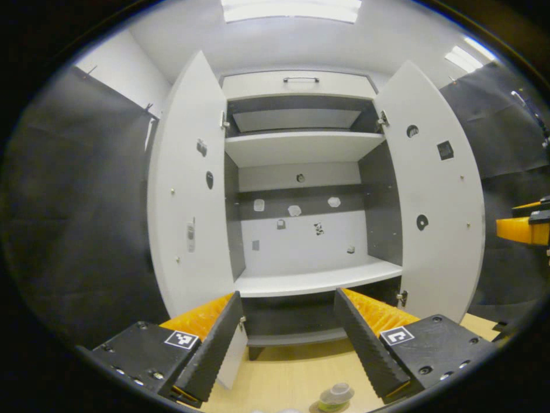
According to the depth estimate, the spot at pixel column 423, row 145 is 30 cm from the camera.
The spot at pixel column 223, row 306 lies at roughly 12 cm from the camera.
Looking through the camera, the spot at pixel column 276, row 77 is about 47 cm away.
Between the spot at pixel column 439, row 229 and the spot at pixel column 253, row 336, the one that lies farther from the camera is the spot at pixel column 253, row 336.
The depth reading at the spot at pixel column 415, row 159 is 34 cm.
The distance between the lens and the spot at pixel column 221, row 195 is 42 cm.
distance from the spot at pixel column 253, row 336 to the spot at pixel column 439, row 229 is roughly 60 cm
